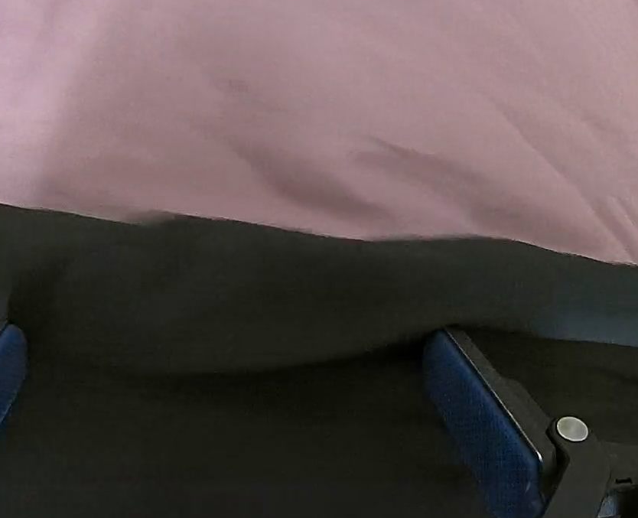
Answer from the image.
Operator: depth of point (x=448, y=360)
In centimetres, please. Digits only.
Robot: 11.9
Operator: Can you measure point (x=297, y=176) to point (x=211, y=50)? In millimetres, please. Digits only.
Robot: 60
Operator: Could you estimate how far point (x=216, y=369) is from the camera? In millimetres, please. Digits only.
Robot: 126
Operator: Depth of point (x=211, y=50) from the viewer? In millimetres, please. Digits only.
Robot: 166
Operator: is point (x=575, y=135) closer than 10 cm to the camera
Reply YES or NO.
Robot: NO
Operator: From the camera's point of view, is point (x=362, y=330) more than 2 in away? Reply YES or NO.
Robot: YES
